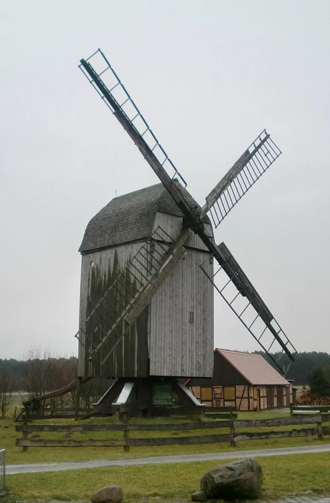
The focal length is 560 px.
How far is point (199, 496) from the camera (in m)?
8.578
